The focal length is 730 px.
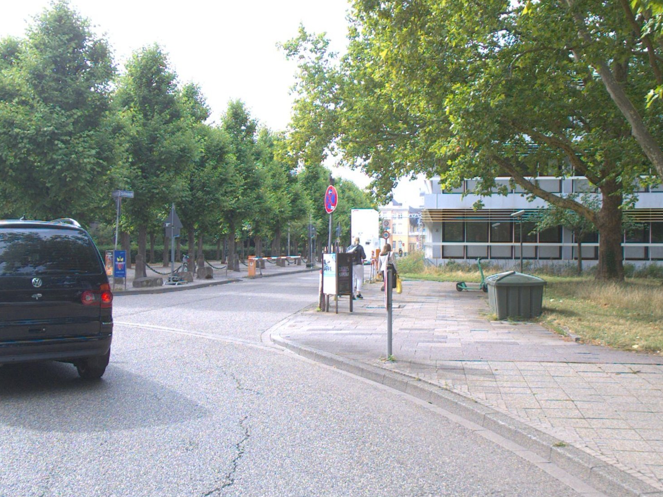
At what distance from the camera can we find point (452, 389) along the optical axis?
7094mm

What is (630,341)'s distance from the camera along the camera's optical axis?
10.0 metres

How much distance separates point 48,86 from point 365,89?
10.6m

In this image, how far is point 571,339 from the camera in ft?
35.1

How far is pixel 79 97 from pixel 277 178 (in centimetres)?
2844

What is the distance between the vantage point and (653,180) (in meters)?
35.2

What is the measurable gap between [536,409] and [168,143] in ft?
89.0

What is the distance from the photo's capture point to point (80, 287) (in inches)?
283

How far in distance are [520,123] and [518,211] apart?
52.6ft

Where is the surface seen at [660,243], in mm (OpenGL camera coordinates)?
(18566, 241, -41384)

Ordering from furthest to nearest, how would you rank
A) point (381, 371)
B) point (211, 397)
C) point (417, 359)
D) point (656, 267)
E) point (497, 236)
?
point (497, 236), point (656, 267), point (417, 359), point (381, 371), point (211, 397)

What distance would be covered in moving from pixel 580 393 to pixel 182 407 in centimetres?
372

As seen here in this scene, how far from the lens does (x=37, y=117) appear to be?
23.2 meters

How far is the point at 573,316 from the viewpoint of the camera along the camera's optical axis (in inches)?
522

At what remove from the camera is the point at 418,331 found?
39.8 feet

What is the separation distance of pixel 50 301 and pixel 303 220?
59.0 metres

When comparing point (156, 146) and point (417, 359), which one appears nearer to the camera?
point (417, 359)

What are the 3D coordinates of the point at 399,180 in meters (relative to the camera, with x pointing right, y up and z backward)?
(2.87, 2.77, -30.78)

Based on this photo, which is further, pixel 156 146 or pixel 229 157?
pixel 229 157

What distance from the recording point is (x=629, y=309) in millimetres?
15447

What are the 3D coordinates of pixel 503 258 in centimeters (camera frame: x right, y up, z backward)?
(1012, -55, -4313)

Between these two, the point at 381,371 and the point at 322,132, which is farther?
the point at 322,132

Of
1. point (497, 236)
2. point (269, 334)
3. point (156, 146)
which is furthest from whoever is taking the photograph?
point (497, 236)
